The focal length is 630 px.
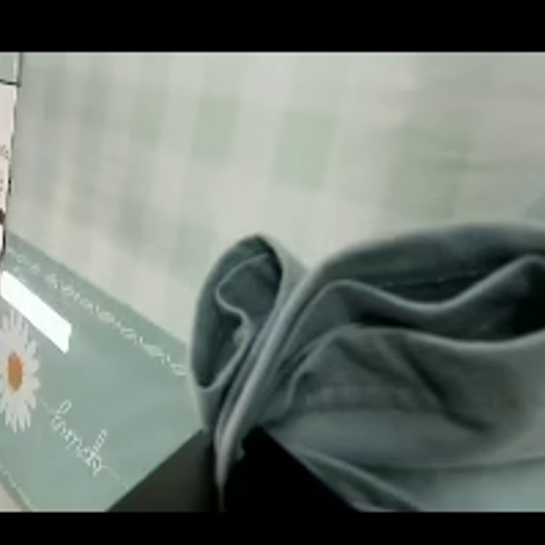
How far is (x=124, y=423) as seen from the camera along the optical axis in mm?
484

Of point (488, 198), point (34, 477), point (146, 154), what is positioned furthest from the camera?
point (34, 477)

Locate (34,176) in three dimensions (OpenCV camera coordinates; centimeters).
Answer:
(-23.2, -9.4, 60.4)

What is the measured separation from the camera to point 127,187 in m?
0.473

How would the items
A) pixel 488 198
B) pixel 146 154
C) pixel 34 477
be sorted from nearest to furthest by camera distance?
pixel 488 198, pixel 146 154, pixel 34 477

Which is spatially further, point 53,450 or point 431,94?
point 53,450

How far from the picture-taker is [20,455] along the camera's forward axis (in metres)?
0.646

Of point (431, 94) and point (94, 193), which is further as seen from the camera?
point (94, 193)

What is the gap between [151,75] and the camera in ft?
1.451

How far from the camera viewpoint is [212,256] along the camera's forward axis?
39.8 cm

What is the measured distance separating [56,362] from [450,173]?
1.417 feet

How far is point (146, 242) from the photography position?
0.455 metres

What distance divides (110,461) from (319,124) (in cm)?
32.8

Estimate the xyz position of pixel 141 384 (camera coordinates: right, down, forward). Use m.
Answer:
(-0.099, 0.085, 0.465)

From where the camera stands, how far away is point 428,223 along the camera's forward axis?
0.931ft

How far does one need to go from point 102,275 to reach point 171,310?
103 mm

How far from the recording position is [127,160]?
1.546 feet

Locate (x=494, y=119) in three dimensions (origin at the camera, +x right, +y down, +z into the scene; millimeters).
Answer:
(86, -60, 260)

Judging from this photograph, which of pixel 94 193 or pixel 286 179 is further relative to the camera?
pixel 94 193

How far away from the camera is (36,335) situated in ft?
1.997

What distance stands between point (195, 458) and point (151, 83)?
34.4 centimetres

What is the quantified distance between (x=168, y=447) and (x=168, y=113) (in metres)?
0.234

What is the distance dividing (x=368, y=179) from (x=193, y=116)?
0.151 meters
